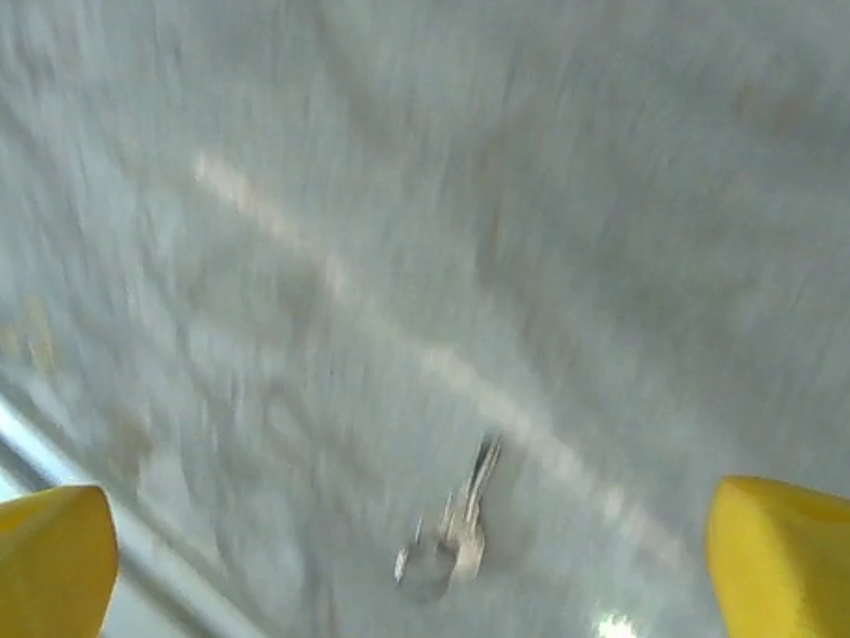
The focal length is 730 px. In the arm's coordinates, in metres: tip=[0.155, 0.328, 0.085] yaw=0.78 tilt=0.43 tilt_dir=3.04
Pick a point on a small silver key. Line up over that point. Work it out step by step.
Small silver key: pixel (451, 536)
Spot straight below the gripper: (496, 370)
Offset right in the picture ≈ -0.011 m
Offset up in the picture ≈ -0.041 m
Picture right, in the arm's axes = (cos(yaw), sin(yaw)) = (cos(0.78), sin(0.78)) = (0.711, 0.703)
Picture up, in the arm's axes = (-sin(yaw), cos(yaw)) = (-0.703, 0.711)
Move = offset right × picture right + offset up × picture up = -0.011 × (0.711, 0.703) + (-0.041) × (-0.703, 0.711) = (0.021, -0.037) m
Target = tip + move = (0.155, 0.328) + (0.021, -0.037) = (0.176, 0.291) m
Distance to move = √(0.021² + (-0.037)²) = 0.043 m
Lined up already (within 0.02 m)? 0.043 ≥ 0.02, so no
